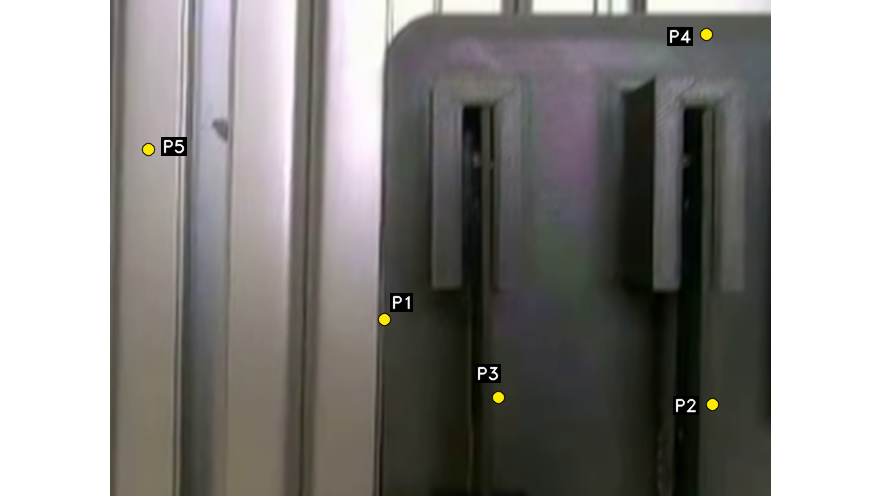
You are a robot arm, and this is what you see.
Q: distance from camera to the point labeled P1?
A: Roughly 179 millimeters.
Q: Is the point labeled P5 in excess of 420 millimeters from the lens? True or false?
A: False.
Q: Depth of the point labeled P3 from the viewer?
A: Roughly 177 millimeters.
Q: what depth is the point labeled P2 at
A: Roughly 176 millimeters.
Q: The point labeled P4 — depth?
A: Roughly 175 millimeters.
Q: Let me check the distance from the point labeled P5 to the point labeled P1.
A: Roughly 59 millimeters.
